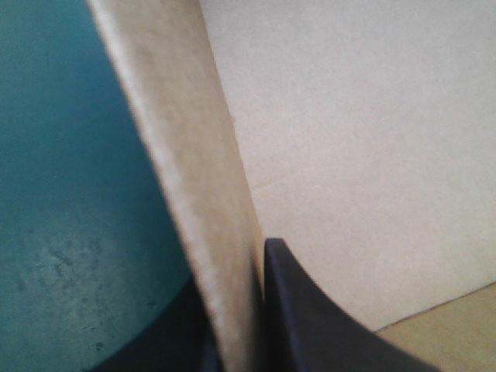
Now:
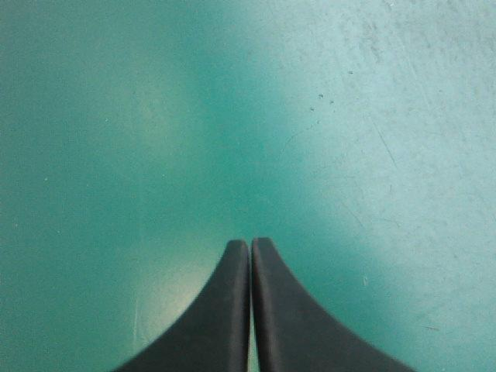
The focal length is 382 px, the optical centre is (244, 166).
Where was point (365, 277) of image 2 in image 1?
out of view
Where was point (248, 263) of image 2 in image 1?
on the gripper
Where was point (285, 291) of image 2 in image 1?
on the gripper
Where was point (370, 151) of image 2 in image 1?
out of view
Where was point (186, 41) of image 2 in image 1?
out of view
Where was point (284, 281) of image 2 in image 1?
on the gripper
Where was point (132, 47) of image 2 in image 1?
out of view
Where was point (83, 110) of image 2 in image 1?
out of view
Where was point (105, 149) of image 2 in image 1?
out of view
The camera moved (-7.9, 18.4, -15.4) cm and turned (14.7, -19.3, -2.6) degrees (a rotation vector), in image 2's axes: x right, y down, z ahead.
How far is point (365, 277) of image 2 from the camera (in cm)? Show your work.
Match in image 1: out of view, so can't triangulate
Estimated depth ≈ 28.4 cm
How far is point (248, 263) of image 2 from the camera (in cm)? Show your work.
Match in image 1: it moves with the camera, so can't triangulate
Estimated depth ≈ 9.9 cm
